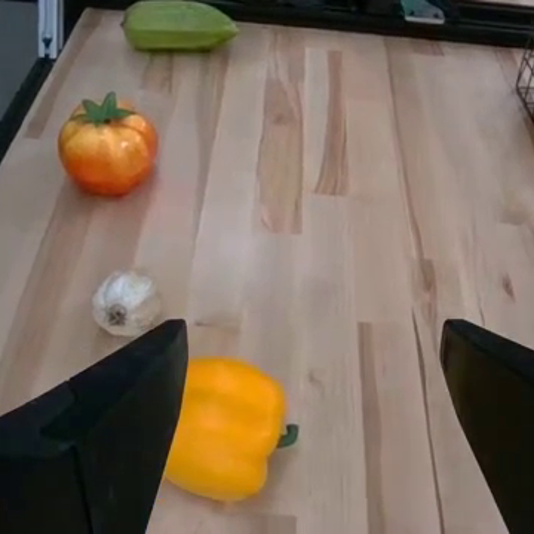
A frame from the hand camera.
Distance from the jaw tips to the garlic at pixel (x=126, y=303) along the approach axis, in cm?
About 19.3 cm

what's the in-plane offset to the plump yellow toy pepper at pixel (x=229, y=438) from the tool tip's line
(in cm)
Left: 3.8 cm, then down: 11.6 cm

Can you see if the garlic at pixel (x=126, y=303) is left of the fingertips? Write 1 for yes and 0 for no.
1

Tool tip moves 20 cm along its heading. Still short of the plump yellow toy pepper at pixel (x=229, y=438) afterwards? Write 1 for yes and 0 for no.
0

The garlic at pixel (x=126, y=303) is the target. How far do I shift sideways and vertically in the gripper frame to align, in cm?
Left: 11.3 cm, then down: 8.0 cm

